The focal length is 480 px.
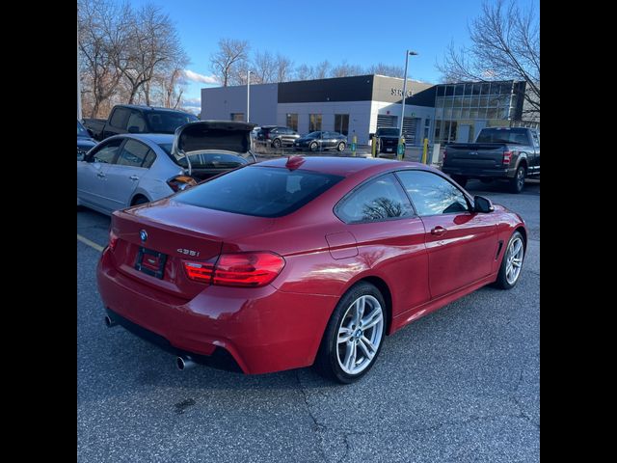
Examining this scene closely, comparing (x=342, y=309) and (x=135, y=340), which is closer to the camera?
(x=342, y=309)

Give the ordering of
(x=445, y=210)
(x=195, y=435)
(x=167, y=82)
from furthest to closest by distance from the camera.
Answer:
(x=167, y=82)
(x=445, y=210)
(x=195, y=435)

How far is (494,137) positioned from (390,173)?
12834 mm

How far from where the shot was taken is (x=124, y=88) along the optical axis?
4178 cm

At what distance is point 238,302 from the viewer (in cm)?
255

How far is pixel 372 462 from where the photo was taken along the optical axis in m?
2.42

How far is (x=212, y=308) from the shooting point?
2.57m

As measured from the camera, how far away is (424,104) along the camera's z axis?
153ft

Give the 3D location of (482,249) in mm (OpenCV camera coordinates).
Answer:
(1606, 165, 4387)

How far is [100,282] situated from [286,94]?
4926 centimetres

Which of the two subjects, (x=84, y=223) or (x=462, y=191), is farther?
(x=84, y=223)

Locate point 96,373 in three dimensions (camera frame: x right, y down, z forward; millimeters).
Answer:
(-1406, 945, 3158)

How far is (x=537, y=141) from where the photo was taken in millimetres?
15266

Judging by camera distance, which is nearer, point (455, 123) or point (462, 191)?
point (462, 191)

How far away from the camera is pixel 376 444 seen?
2568 mm

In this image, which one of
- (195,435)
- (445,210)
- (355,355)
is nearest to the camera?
(195,435)

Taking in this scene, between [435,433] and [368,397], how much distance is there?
19.3 inches

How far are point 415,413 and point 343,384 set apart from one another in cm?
50

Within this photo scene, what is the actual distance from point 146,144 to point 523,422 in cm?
571

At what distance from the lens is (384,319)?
336cm

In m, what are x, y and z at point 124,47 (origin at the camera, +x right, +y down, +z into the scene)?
(-14.38, -14.38, 37.22)

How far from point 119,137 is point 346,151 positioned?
87.1 ft

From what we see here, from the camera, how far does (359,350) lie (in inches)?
130
